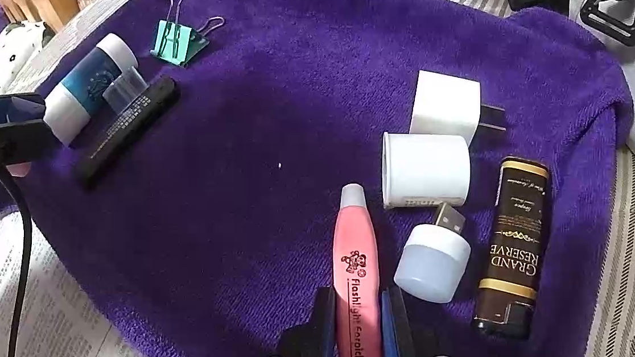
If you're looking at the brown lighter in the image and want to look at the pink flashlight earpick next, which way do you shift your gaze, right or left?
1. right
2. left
2. left
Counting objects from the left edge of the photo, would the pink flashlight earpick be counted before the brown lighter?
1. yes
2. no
1. yes
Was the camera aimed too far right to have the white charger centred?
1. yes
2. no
2. no
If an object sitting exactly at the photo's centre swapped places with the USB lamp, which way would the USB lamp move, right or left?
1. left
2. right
1. left
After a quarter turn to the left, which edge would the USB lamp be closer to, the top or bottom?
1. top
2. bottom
1. top
